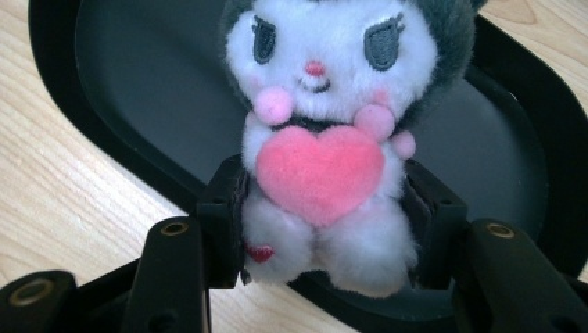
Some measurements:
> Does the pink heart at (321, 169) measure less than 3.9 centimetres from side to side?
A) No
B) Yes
B) Yes
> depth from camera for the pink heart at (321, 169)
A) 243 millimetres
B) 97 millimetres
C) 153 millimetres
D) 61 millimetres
D) 61 millimetres
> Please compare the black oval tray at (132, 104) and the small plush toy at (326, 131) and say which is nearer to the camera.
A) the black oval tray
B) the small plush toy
B) the small plush toy
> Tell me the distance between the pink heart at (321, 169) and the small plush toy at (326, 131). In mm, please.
9 millimetres
